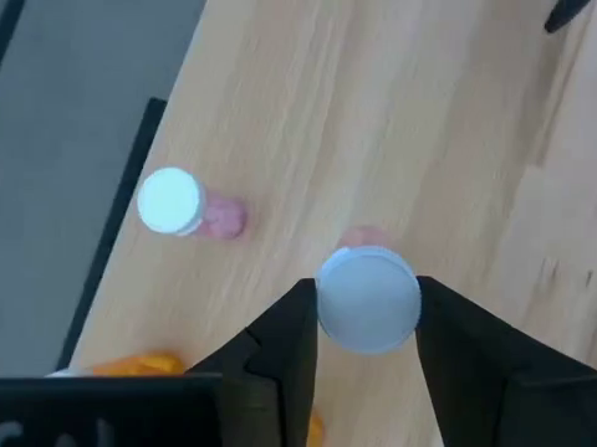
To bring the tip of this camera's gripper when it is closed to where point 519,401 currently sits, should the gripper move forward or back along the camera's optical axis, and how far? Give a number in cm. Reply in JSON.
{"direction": "back", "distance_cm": 5.5}

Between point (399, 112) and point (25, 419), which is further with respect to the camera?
point (399, 112)

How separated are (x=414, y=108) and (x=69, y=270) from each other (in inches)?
54.53

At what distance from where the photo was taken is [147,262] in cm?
22.7

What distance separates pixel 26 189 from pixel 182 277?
4.733 feet

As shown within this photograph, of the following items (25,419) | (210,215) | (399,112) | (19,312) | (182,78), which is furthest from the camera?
(19,312)

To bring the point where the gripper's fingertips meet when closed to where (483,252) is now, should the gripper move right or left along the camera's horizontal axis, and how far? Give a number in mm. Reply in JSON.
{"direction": "right", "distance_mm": 73}

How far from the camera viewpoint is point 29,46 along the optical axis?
145.3cm

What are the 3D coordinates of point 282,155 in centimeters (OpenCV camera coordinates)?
(-0.8, -3.6, 21.8)

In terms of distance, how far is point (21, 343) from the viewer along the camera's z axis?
1.33 m

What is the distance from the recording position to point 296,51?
223mm

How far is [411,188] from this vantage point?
0.665 feet

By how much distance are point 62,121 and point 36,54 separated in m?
0.28

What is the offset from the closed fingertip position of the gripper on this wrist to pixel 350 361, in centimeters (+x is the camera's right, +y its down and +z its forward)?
(0.8, 4.9, 9.1)

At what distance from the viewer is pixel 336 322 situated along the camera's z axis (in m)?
0.10

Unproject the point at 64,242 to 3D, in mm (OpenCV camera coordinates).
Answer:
(-750, 62, 1339)

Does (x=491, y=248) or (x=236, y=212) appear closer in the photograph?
(x=491, y=248)

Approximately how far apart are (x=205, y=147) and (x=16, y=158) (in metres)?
1.50

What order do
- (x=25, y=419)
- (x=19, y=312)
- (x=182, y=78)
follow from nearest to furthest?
(x=25, y=419), (x=182, y=78), (x=19, y=312)

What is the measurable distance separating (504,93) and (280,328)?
185 mm

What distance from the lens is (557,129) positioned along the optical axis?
0.33 meters

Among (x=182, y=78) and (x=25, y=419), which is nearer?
(x=25, y=419)

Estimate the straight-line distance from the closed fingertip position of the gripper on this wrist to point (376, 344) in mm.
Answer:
16

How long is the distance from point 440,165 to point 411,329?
0.13 metres

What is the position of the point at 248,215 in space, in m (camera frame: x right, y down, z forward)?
(-0.027, -0.004, 0.218)

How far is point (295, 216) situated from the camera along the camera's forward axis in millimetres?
213

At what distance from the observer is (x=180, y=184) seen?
160 millimetres
